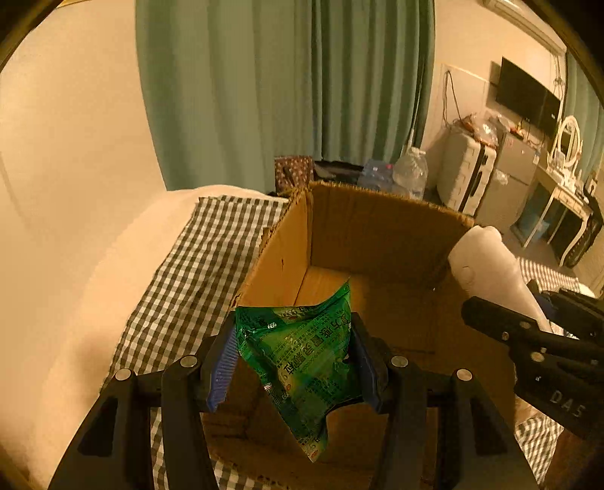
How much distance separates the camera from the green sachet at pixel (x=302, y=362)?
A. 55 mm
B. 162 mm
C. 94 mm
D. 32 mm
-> C
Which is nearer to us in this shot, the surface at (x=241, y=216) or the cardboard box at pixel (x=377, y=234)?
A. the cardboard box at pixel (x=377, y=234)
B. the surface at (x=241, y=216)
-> A
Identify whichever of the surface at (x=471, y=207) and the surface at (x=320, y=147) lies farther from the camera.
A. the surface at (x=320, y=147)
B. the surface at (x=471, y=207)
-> A
